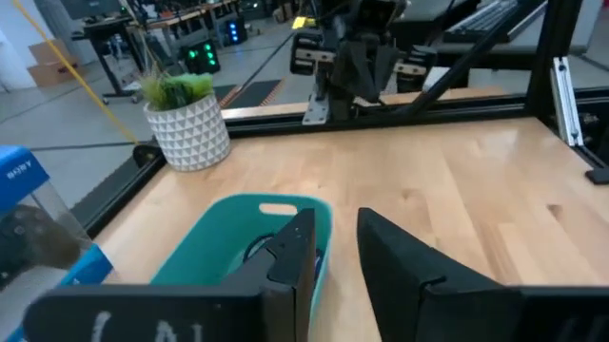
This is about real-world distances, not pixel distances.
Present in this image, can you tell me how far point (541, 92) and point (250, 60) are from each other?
16.854 ft

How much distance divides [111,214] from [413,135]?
55.7 cm

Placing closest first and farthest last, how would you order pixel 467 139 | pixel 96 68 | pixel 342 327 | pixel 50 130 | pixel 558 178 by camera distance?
pixel 342 327 → pixel 558 178 → pixel 467 139 → pixel 50 130 → pixel 96 68

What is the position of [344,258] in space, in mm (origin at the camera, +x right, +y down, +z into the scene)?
(46, 102, 372)

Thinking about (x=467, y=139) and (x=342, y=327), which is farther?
(x=467, y=139)

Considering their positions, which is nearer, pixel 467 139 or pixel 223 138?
pixel 467 139

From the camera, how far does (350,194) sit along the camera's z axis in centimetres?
47.2

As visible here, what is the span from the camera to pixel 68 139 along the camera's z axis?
3378 mm

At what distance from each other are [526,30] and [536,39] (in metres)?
0.069

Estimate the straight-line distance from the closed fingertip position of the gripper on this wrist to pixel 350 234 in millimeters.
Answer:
303

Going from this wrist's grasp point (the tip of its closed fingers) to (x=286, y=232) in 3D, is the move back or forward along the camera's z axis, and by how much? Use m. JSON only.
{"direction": "back", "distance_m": 0.023}

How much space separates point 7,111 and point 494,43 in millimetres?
6605

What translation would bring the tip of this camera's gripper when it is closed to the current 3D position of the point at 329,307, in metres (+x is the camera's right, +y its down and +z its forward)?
(0.014, 0.121, 0.213)

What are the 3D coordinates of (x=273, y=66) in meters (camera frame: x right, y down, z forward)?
(-0.512, -1.653, 4.692)

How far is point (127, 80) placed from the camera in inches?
185.47

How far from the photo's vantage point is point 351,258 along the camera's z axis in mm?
371

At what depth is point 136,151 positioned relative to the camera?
0.660 metres

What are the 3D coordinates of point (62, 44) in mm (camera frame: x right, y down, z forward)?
(-4174, -2222, 5196)

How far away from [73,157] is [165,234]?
10.525 ft

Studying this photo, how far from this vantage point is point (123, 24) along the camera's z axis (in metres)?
3.886

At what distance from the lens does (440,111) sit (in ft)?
2.041

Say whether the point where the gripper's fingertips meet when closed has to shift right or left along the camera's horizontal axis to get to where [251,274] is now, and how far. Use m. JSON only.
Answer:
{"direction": "left", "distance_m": 0.022}

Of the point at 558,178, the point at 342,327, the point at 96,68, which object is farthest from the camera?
the point at 96,68

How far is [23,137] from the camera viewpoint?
3634mm

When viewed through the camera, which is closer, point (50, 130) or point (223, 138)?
point (223, 138)

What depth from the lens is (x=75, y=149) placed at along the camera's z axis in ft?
10.117

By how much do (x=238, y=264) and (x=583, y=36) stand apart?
89.5cm
